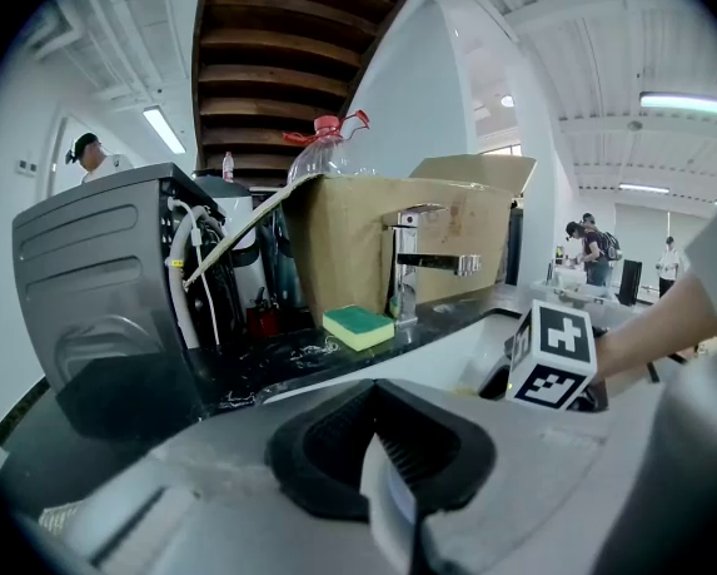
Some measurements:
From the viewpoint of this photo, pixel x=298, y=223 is 36.5 cm away.
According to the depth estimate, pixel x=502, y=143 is 268.8 cm from the camera.
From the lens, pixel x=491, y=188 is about 35.4 cm away.
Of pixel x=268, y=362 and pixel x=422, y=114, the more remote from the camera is pixel x=422, y=114.
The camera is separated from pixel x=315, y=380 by 18.1 cm.
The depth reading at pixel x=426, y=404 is 7.1 cm.
